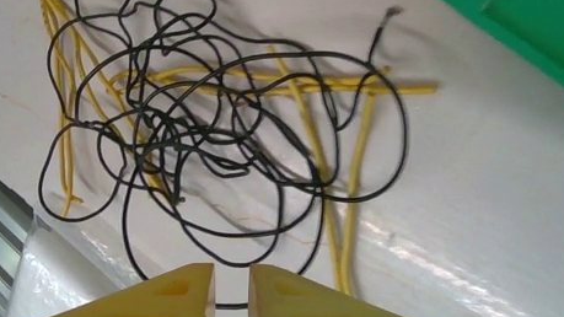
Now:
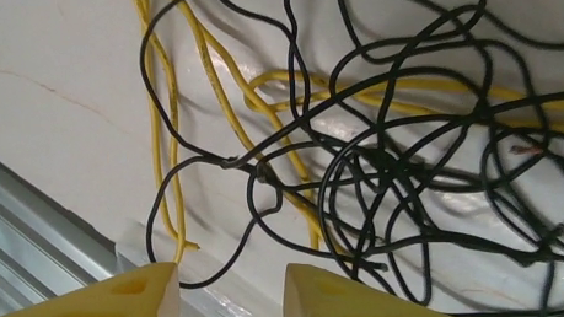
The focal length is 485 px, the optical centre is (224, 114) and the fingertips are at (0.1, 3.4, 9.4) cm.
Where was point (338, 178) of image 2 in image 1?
[161, 141]
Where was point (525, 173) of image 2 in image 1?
[258, 127]
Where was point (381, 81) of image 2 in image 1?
[171, 70]
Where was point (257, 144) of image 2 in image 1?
[111, 118]
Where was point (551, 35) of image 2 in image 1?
[255, 34]
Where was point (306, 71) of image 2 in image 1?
[138, 68]
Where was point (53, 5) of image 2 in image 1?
[6, 36]
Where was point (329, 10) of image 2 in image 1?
[151, 30]
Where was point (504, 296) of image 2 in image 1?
[261, 220]
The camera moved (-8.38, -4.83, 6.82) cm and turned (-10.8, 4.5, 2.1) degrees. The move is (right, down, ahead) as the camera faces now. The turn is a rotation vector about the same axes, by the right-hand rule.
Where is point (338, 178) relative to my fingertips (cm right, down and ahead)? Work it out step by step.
In image 1: (161, 141)
Lens distortion: small
Without the rotation = (161, 141) rotated by (10.8, -4.5, -2.1) degrees = (120, 52)
Disparity in x = 120 - 338 = -218 px
Pixels from centre = 120 - 224 = -104 px
Depth = (focal length * move right - pixels from centre * move ahead) / disparity = (485 * (-8.38) - (-104) * 6.82) / (-218) = (-4064.3 - (-709.28)) / (-218) = -3355.02 / (-218) = 15.4 cm
Right of the camera = (x - centre x) * depth / focal length = (338 - 224) * 15.4 / 485 = 3.6 cm
Down from the camera = (y - centre y) * depth / focal length = (178 - 114) * 15.4 / 485 = 2.0 cm
From the fingertips = (right, down, depth) - fingertips = (3.6, 2.0, 15.4) - (0.1, 3.4, 9.4) = (3.5, -1.4, 6.0) cm
Would the fingertips close on that exact spot? no
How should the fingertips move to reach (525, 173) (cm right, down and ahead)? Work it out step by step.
In image 1: (258, 127)
Lens distortion: small
Without the rotation = (258, 127) rotated by (10.8, -4.5, -2.1) degrees = (219, 34)
Disparity in x = 219 - 525 = -306 px
Pixels from centre = 219 - 224 = -5 px
Depth = (focal length * move right - pixels from centre * move ahead) / disparity = (485 * (-8.38) - (-5) * 6.82) / (-306) = (-4064.3 - (-34.1)) / (-306) = -4030.2 / (-306) = 13.2 cm
Right of the camera = (x - centre x) * depth / focal length = (525 - 224) * 13.2 / 485 = 8.2 cm
Down from the camera = (y - centre y) * depth / focal length = (173 - 114) * 13.2 / 485 = 1.6 cm
From the fingertips = (right, down, depth) - fingertips = (8.2, 1.6, 13.2) - (0.1, 3.4, 9.4) = (8.1, -1.8, 3.8) cm
Would the fingertips close on that exact spot? no
